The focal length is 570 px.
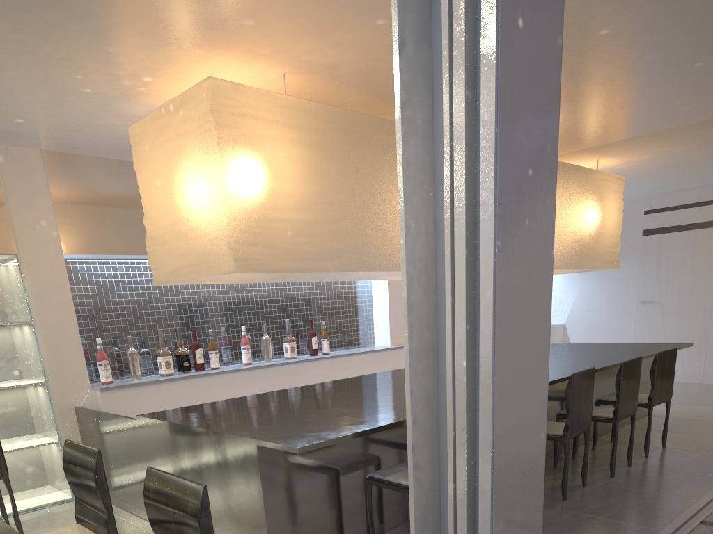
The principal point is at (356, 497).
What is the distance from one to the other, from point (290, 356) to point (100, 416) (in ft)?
3.59

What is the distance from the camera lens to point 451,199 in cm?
74

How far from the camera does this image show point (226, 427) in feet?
4.94

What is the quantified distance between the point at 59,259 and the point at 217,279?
26.0 inches

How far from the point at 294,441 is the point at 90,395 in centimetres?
131

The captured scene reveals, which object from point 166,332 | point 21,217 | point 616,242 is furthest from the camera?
point 616,242

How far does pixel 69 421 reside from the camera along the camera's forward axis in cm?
218

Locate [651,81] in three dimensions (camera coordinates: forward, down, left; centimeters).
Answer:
(169, -123, -87)

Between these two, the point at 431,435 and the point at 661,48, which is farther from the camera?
the point at 661,48

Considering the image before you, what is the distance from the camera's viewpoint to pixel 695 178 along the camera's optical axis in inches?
129

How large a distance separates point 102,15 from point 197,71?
321mm

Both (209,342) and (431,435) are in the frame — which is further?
(209,342)

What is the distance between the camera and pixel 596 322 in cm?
433

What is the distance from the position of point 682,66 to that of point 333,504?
156 centimetres

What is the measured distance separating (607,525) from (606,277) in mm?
3234

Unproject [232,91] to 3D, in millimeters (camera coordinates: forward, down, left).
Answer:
(1340, -950, 291)

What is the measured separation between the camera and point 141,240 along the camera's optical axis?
224cm

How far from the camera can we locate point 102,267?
7.48ft

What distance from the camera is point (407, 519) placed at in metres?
1.79

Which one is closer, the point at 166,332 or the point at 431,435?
the point at 431,435

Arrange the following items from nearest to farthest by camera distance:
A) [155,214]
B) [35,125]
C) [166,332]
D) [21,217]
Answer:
[155,214] → [35,125] → [21,217] → [166,332]

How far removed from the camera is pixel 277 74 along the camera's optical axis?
4.80ft

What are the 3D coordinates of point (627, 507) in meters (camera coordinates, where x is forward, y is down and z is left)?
(1.79, 0.03, -0.85)
